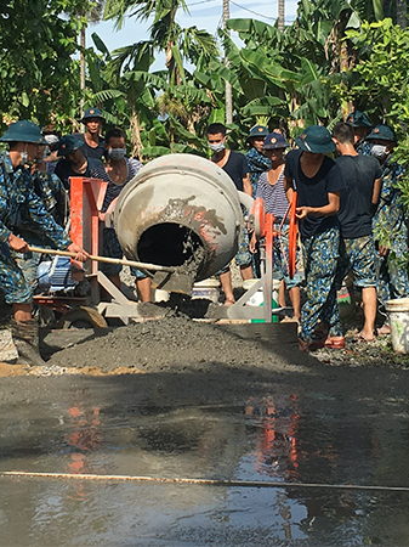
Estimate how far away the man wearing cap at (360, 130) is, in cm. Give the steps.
Opposite edges: (352, 111), (363, 140)
Physical size ≈ 32.6 cm
Apparent size = √((363 − 352)² + (140 − 111)²) = 31 px
Focal length ≈ 870 px
Distance from the camera = focal length × physical size ÷ apparent size = 870 × 32.6 ÷ 31 = 914.9 cm
